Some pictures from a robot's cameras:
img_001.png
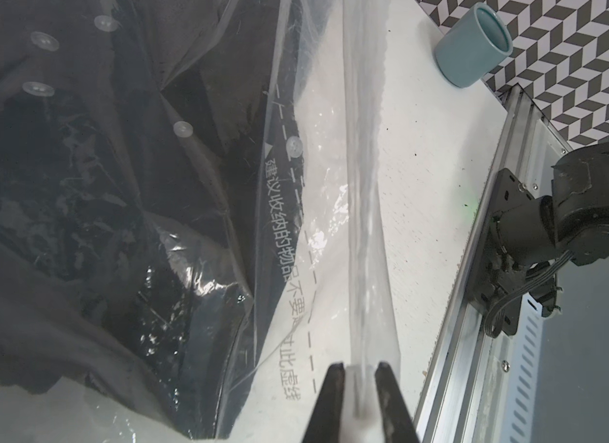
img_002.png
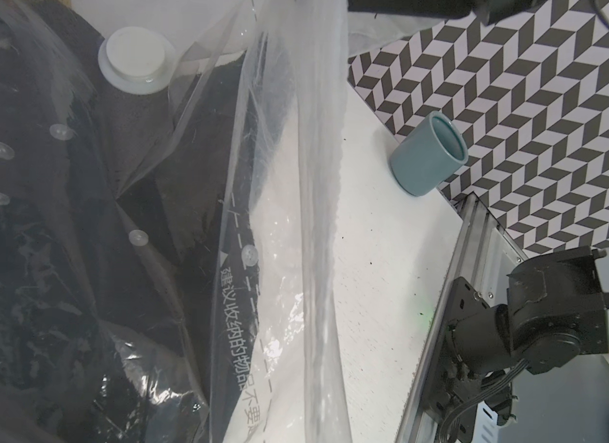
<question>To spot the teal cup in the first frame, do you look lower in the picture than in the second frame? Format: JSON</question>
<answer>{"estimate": "no"}</answer>
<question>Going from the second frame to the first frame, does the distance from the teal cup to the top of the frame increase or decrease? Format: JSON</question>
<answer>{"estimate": "decrease"}</answer>
